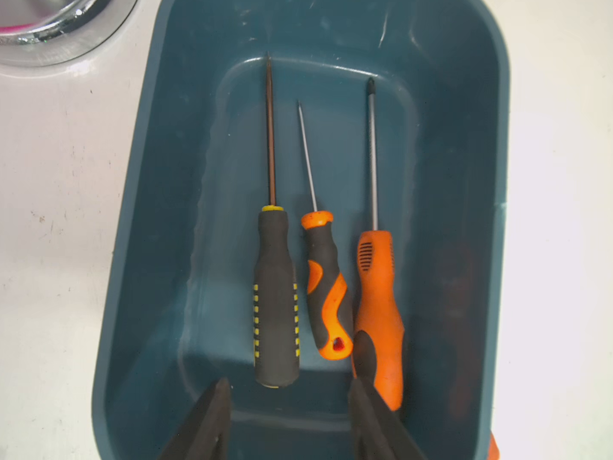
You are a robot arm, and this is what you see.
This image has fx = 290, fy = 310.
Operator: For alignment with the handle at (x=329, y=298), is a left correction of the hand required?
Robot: no
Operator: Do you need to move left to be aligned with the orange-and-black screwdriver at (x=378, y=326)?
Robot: no
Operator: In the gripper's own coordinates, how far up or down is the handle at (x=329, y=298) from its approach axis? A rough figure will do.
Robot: down by 0.02 m
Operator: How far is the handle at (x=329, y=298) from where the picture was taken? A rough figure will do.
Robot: 0.16 m
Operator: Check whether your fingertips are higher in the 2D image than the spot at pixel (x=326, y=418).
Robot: yes
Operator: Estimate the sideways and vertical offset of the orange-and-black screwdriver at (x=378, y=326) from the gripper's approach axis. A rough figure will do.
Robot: right by 0.06 m, down by 0.03 m
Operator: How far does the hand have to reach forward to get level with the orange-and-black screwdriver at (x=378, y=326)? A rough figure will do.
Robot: 0.06 m
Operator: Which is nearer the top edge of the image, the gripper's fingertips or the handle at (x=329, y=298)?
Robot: the handle at (x=329, y=298)
